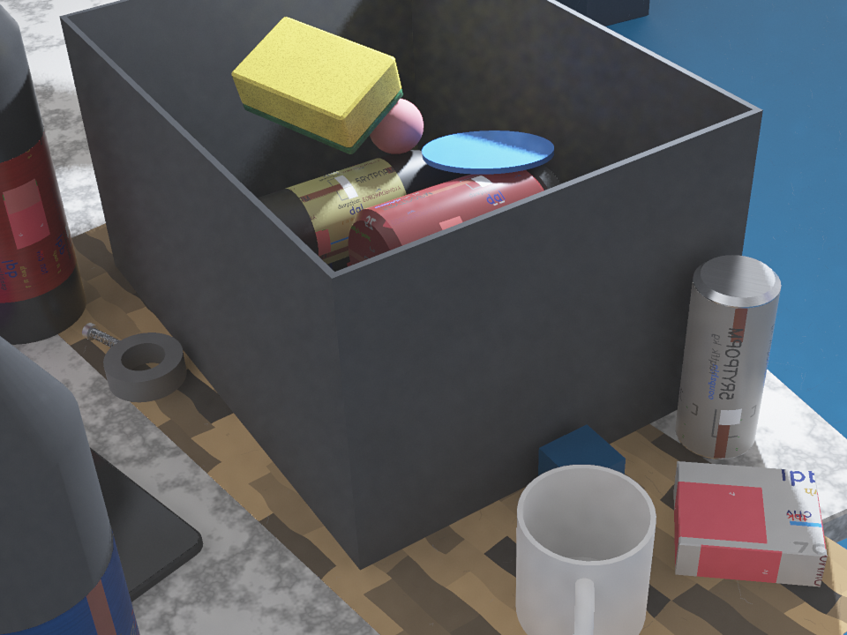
true distance the ball seen at column 399, row 129 to the bolt seen at column 98, row 335	28 cm.
range to the ball seen at column 399, row 129	89 cm.
lens-to-spot at pixel column 689, row 541 distance	74 cm.
the box seen at column 748, row 524 camera range	75 cm.
farther of the bolt seen at column 98, row 335 and the spot at pixel column 750, row 227	The spot at pixel column 750, row 227.
the spot at pixel column 813, row 371 depth	212 cm.
